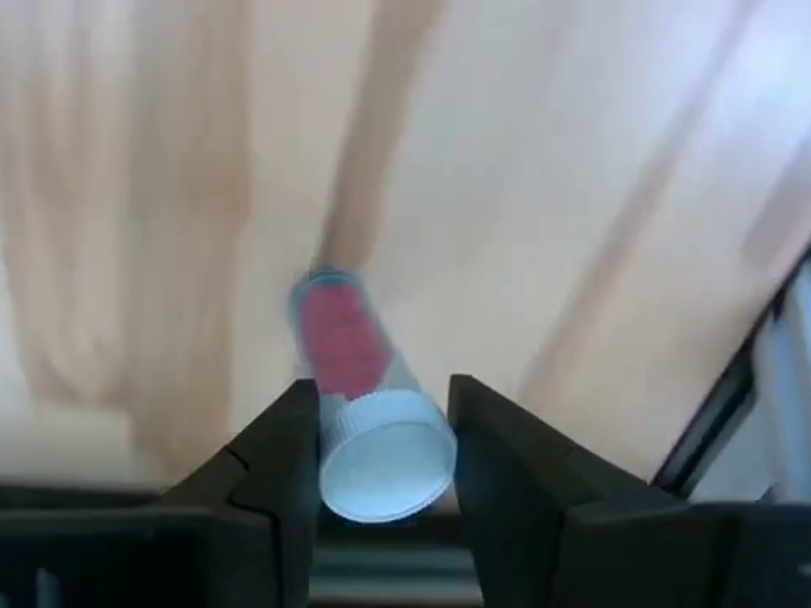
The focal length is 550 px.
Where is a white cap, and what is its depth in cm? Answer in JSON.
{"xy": [357, 406], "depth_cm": 9.0}
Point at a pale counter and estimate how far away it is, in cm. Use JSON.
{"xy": [87, 201], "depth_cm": 12.8}
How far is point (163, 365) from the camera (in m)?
0.15
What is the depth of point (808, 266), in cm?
16.1
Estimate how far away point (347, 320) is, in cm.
12.4
